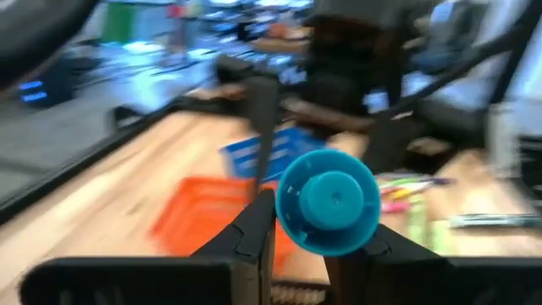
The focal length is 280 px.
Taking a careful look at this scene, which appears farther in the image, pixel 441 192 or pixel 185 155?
pixel 185 155

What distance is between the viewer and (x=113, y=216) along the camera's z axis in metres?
0.378

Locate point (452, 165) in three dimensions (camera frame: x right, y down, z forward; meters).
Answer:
(0.352, 0.020, 0.532)

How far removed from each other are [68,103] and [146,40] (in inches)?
81.82

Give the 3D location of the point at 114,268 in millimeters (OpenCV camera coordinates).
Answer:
(-21, 15, 35)

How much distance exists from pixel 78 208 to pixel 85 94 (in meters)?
3.656

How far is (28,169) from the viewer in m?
1.914

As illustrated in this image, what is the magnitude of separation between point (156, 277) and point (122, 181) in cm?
47.4

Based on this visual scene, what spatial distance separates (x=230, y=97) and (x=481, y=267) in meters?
0.205

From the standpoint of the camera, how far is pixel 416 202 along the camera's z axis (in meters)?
0.409

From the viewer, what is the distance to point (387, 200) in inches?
16.93

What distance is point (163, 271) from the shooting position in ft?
0.116

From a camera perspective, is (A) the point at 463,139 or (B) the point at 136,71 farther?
(B) the point at 136,71

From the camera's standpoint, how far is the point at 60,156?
2077mm

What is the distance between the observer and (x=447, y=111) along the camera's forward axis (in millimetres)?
171

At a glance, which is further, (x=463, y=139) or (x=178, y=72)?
(x=178, y=72)

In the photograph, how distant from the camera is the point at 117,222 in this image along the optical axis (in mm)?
369

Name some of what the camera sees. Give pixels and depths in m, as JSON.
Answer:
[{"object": "teal marker", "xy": [329, 202], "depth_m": 0.060}]
